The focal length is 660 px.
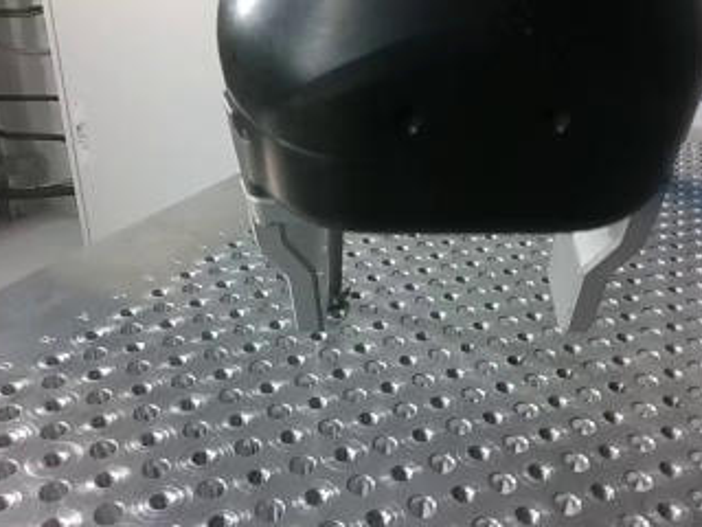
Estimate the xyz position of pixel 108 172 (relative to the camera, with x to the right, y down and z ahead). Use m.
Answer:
(-0.570, -0.214, 1.626)

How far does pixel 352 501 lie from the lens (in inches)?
7.82

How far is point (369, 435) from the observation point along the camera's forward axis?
224 mm

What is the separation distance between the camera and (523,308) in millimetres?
306

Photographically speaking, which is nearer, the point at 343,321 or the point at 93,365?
the point at 93,365

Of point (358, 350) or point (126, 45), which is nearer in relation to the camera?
point (358, 350)

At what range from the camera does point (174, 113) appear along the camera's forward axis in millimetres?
1472

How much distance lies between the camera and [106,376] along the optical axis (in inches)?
9.89

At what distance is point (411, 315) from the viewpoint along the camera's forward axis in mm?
298

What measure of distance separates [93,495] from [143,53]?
138.8cm

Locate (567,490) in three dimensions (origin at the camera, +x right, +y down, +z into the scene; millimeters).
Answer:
(68, 71, 204)

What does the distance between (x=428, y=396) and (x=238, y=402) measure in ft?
0.227

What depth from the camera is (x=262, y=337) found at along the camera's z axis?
0.278m

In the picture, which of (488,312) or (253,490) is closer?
(253,490)

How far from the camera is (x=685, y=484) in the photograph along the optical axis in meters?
0.207

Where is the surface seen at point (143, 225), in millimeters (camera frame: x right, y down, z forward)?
(-114, -21, 377)

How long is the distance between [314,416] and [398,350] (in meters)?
0.053

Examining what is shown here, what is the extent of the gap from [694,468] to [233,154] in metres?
1.329

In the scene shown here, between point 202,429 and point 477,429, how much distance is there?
0.309 feet

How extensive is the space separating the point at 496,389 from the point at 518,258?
0.124 m

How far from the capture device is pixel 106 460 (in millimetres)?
212

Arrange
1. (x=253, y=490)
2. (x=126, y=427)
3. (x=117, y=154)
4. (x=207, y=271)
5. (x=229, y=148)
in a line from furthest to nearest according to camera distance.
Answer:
1. (x=117, y=154)
2. (x=229, y=148)
3. (x=207, y=271)
4. (x=126, y=427)
5. (x=253, y=490)

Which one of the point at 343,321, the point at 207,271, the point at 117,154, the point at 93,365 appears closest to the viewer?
the point at 93,365
